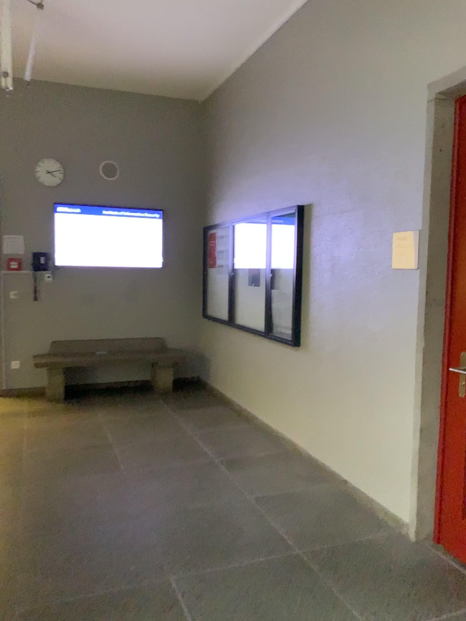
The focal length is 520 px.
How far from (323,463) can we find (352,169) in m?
2.08

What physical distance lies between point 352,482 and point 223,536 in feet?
3.31

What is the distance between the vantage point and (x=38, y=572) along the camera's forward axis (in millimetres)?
2492

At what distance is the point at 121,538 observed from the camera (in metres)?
2.81

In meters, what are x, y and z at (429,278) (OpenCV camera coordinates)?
(1.04, -0.13, 2.71)

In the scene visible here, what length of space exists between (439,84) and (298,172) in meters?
1.59

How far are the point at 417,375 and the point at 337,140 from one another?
172 centimetres

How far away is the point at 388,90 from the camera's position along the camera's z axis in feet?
9.92

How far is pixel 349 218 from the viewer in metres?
3.43

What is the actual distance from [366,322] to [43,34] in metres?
3.25

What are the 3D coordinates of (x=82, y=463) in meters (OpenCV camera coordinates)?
(-1.12, 1.19, 3.86)

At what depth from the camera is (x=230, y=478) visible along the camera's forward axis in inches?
144

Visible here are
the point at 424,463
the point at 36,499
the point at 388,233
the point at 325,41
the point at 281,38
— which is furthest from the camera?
the point at 281,38

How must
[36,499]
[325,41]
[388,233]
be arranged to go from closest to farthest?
[388,233] → [36,499] → [325,41]

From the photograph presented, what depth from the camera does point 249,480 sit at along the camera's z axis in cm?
361

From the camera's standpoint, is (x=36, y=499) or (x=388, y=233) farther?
(x=36, y=499)

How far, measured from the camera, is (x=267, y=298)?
462cm

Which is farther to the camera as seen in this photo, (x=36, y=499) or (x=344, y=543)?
(x=36, y=499)

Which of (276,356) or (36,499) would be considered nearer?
(36,499)

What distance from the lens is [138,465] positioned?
383cm

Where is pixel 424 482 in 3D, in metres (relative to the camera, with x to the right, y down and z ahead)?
(1.05, 0.97, 2.80)

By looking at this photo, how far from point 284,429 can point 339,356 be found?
3.64 ft

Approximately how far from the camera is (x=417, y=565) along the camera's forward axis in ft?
8.59
